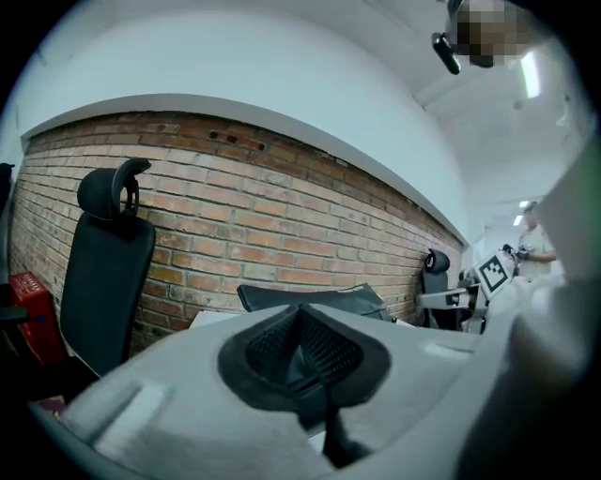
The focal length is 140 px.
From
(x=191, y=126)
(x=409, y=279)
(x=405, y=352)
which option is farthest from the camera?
(x=409, y=279)

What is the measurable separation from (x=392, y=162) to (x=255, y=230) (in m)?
0.674

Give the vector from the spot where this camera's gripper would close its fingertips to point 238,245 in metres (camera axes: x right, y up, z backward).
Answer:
(-0.211, 0.028, -0.342)

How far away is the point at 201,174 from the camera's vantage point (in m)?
0.408

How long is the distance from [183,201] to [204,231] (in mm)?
128

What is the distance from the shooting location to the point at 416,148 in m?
0.662

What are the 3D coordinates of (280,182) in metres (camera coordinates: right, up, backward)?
(-0.072, 0.208, -0.508)

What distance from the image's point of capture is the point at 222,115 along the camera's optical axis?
0.379 meters

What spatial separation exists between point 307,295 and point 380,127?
0.817 m

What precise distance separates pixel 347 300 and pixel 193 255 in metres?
0.464

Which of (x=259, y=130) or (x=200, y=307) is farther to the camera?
(x=259, y=130)

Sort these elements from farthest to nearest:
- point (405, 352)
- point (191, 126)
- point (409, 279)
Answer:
point (409, 279)
point (191, 126)
point (405, 352)

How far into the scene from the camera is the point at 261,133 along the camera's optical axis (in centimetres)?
48.1

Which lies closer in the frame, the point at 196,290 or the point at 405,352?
the point at 405,352

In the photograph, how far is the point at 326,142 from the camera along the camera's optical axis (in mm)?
482

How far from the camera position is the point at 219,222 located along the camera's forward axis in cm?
43.1

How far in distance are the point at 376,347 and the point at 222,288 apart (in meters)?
0.493

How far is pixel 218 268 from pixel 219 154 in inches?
15.97

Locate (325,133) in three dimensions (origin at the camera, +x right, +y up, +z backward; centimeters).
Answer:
(9.1, 37.0, -43.2)

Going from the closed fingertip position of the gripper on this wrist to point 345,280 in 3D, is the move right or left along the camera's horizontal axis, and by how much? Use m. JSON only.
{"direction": "right", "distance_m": 0.195}

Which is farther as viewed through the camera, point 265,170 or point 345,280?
point 345,280

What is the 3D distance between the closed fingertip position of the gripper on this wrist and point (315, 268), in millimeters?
450

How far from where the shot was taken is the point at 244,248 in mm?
459

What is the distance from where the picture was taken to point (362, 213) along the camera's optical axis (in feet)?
2.126

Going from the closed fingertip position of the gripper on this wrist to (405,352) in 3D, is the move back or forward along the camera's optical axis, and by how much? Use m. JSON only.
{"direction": "back", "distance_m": 0.068}

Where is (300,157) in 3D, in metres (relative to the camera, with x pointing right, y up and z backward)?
(0.002, 0.329, -0.538)

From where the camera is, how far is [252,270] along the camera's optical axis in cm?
46.4
